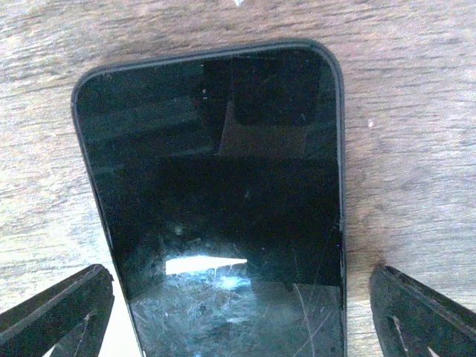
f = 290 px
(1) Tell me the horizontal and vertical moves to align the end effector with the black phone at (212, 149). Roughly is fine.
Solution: 1cm to the left, 5cm up.
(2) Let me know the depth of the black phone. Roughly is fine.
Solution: Approximately 8cm.
